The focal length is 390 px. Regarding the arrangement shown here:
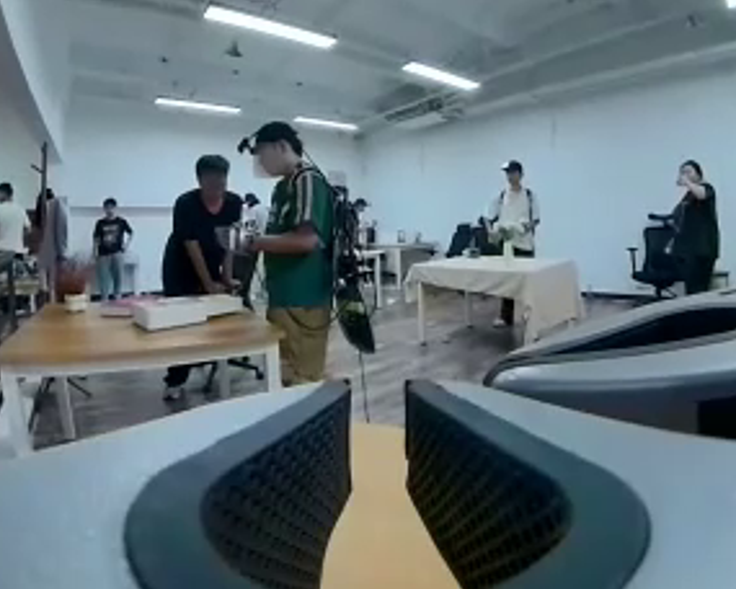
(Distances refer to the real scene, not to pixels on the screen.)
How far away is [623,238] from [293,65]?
5014 millimetres

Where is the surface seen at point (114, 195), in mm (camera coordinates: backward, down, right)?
(-5185, -1330, -3851)

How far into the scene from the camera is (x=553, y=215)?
16.082ft

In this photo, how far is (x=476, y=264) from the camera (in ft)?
10.904

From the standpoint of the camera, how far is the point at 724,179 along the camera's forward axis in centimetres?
329.3

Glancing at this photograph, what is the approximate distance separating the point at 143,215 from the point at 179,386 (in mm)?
3949

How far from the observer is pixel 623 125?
4.011m

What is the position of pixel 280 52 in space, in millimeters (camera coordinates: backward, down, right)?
(-4367, -3109, -1194)

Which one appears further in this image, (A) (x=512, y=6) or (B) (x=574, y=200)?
(B) (x=574, y=200)

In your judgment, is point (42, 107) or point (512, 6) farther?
point (512, 6)

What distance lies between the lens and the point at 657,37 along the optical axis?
3.145 m

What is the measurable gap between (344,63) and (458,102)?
5.999 ft

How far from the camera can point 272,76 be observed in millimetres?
5107

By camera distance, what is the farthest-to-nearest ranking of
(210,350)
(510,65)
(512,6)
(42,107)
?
(510,65)
(512,6)
(42,107)
(210,350)

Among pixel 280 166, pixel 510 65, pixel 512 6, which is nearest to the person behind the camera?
pixel 280 166

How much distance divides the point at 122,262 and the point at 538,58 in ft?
20.481

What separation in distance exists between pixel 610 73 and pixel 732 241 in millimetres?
2389

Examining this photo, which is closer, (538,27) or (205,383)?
(205,383)

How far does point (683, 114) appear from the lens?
136.20 inches

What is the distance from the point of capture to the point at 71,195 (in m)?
4.821

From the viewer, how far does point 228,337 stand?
1404 mm

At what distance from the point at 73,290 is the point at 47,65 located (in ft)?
8.065

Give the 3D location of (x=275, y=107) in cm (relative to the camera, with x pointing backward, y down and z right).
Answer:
(-583.7, -304.9, -158.3)
